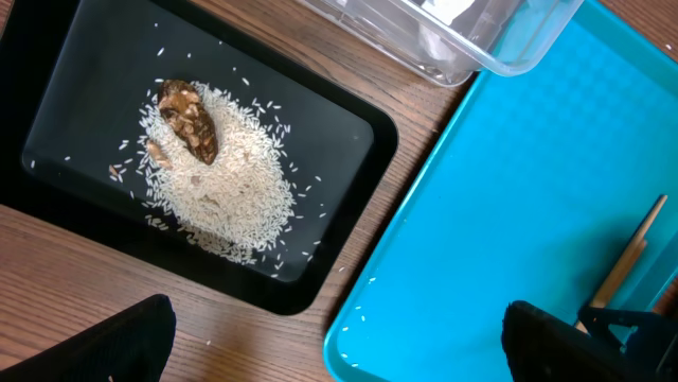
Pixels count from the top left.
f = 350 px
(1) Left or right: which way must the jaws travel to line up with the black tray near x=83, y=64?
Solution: Left.
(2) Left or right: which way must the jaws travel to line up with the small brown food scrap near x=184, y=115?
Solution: Left.
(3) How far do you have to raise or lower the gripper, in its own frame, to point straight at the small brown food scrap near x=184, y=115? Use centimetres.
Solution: Up 1.1 centimeters.
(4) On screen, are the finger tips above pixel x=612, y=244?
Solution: No.
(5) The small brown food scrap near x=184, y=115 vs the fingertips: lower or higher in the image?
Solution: Higher.
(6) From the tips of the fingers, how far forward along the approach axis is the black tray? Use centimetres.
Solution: 20.4 centimeters.
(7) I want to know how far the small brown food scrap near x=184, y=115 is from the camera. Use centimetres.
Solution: 25.5 centimeters.
